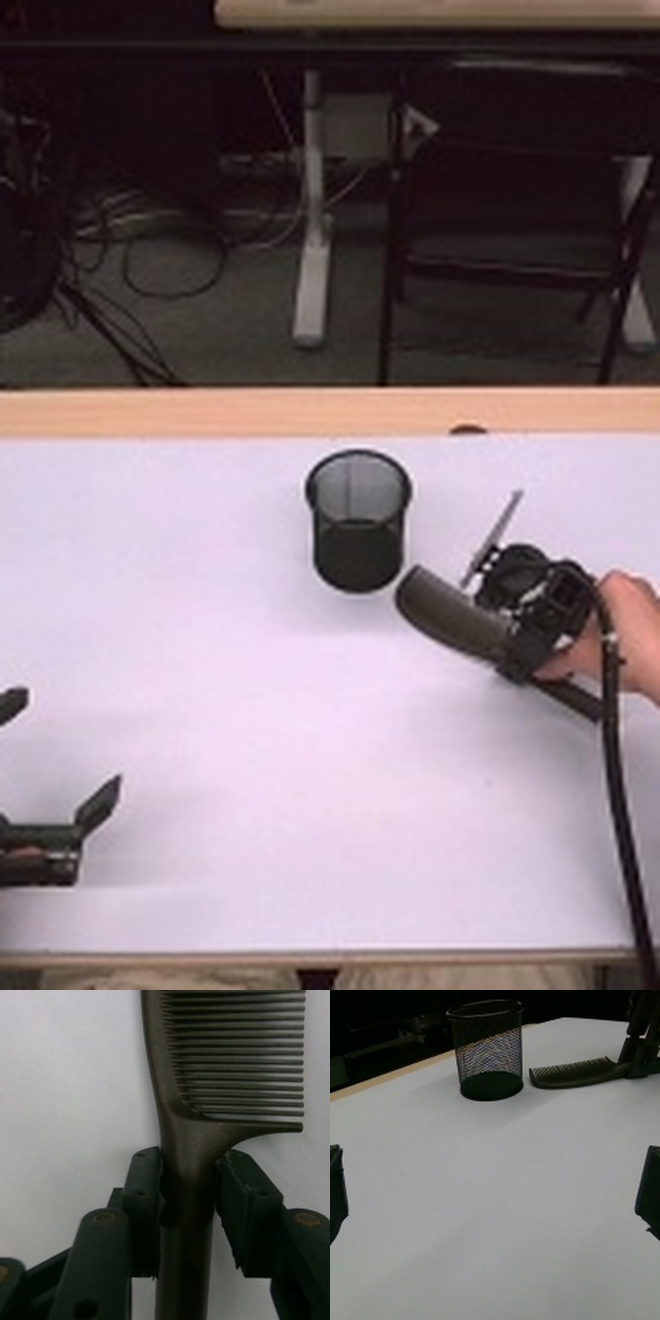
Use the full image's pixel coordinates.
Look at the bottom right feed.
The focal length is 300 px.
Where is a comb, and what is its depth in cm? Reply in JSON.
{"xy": [578, 1071], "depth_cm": 39.1}
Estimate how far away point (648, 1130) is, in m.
0.283
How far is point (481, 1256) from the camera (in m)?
0.188
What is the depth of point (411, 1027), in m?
1.463
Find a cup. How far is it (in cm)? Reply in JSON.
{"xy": [486, 1048], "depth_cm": 33.9}
